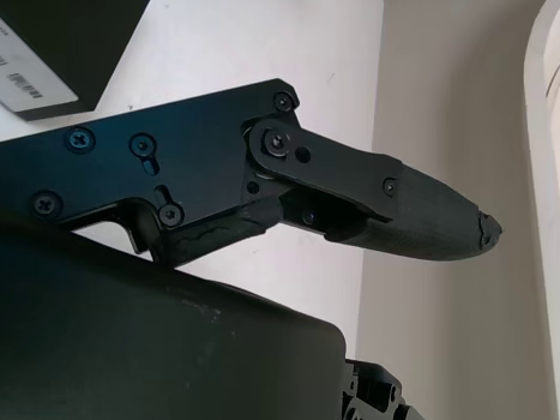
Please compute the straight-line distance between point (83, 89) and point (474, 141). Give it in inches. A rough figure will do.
approximately 29 in

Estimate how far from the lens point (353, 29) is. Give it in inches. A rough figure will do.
approximately 27 in

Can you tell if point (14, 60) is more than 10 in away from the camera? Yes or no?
no

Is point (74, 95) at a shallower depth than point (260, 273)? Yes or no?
yes

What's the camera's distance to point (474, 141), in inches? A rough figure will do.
approximately 32 in

